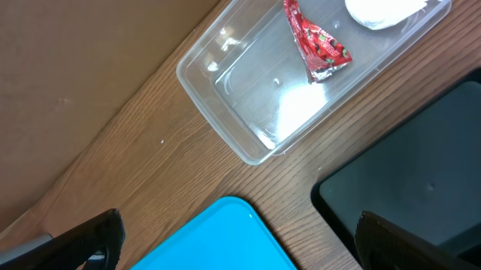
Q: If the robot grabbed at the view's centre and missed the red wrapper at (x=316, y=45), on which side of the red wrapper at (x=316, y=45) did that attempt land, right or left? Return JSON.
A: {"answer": "left"}
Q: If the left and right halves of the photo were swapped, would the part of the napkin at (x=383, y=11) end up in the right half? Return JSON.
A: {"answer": "no"}
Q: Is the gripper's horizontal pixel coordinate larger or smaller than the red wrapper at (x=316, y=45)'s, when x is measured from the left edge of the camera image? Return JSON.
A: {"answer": "smaller"}
